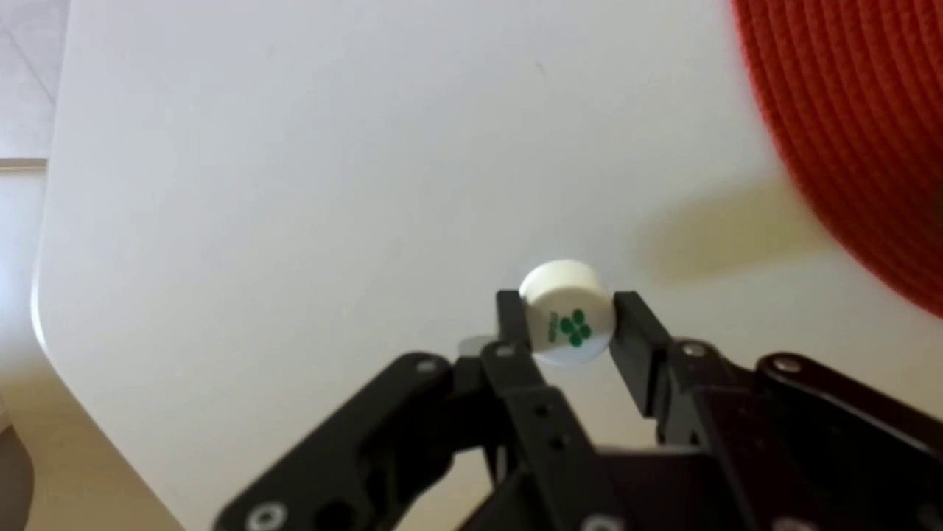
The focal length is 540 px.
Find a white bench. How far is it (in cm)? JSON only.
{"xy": [295, 220], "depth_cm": 18.5}
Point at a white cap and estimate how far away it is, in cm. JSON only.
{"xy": [566, 313], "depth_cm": 16.4}
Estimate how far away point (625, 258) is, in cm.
18.6
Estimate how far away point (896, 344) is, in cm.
19.6
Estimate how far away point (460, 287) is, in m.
0.193
